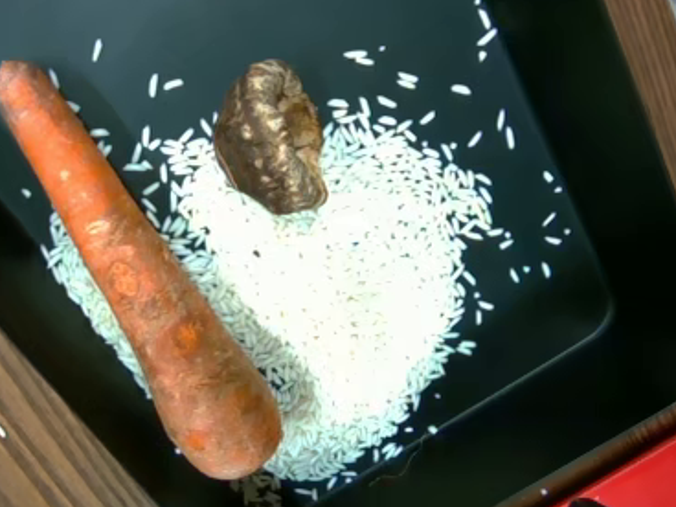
Turning the camera which way, right or left, would fail to move the orange carrot toward the centre of the frame?
Right.
From which side should air be blown at the orange carrot to move it away from the photo's middle, left or right?
Right.
